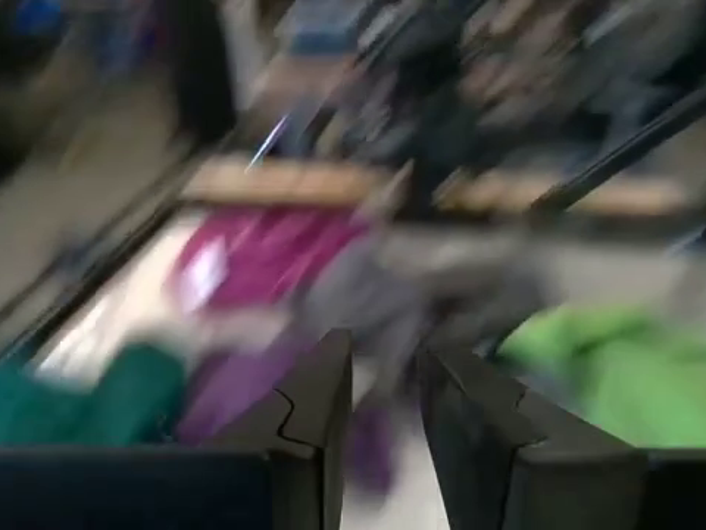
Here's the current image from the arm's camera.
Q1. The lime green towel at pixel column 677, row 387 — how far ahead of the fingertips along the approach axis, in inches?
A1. 8.5 inches

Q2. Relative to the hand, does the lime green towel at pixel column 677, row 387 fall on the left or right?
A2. Right

